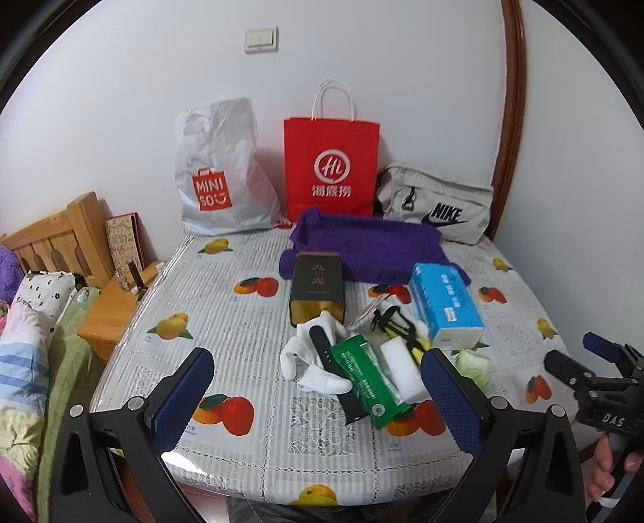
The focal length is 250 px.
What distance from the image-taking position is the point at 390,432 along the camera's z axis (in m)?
0.250

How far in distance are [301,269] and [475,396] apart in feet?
1.111

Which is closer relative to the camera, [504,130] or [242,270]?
[242,270]

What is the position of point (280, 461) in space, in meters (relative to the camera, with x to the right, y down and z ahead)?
(-0.042, 0.204, 0.221)

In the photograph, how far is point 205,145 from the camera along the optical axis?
41.5 centimetres

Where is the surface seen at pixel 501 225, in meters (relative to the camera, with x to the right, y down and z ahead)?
(0.676, -0.200, 0.711)

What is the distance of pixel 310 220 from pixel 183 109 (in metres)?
0.511

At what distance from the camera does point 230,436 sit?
238 mm

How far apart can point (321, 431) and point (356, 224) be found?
1.599 ft

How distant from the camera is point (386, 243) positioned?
576mm

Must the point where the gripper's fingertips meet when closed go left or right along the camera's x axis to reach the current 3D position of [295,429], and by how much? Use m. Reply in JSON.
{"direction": "left", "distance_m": 0.027}

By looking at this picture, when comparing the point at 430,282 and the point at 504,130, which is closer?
the point at 430,282

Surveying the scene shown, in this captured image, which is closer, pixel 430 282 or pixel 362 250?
pixel 430 282

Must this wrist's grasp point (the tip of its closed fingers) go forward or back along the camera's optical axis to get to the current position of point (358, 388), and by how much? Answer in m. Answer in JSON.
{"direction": "forward", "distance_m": 0.153}

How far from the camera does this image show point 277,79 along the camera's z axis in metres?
0.491

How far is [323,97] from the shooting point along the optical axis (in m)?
0.532

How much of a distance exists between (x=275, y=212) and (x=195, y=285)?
284 mm

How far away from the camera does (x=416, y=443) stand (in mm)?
235

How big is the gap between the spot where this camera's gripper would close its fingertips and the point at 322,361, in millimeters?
188

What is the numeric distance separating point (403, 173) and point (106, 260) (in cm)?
104.5

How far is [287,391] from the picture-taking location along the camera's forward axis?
0.962 ft

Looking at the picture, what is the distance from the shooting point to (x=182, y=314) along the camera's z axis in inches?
15.15

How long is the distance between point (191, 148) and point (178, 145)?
4.4 cm

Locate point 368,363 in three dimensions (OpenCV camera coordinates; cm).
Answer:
(6.6, 11.0, 30.5)

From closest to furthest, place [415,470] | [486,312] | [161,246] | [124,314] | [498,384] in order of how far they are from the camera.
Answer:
[415,470] < [498,384] < [486,312] < [124,314] < [161,246]

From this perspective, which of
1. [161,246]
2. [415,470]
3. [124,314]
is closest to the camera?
[415,470]

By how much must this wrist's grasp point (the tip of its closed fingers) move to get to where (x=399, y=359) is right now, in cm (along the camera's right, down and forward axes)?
(9.8, 6.1, 14.5)
